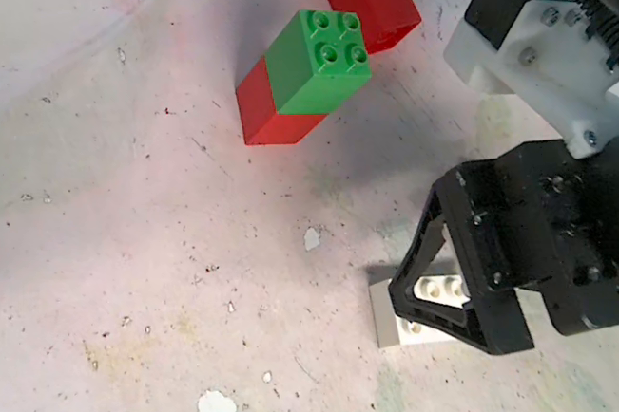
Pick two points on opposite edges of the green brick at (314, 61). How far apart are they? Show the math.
Actual size ~ 4.8 cm
Edge pixels: (267, 71), (365, 52)
Size in the image = sqrt((365 - 267)**2 + (71 - 52)**2) = 100 px
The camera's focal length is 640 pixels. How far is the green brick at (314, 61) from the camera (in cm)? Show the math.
Distance from the camera = focal length * actual size / size in the image = 640 * 4.8 / 100 = 30.7 cm
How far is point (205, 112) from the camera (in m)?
0.34
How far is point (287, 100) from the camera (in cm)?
30.7
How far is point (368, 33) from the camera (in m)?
0.38
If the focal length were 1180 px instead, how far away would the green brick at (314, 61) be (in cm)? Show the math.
Distance from the camera = focal length * actual size / size in the image = 1180 * 4.8 / 100 = 56.6 cm
